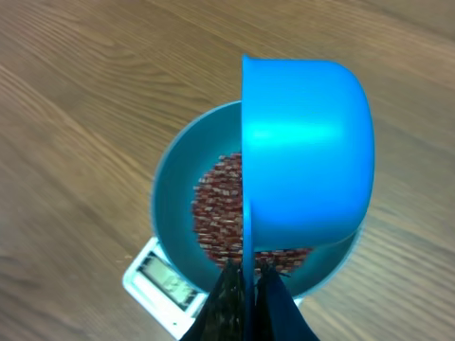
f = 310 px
- Let's figure out how wide the small blue scoop at column 308, row 137 is. In millimeters, please.
= 43
- The bowl at column 209, row 138 and the small blue scoop at column 308, row 137: which one is nearer to the camera?
= small blue scoop
- What does the small blue scoop at column 308, row 137 measure lengthwise? In millimeters, please.
= 67
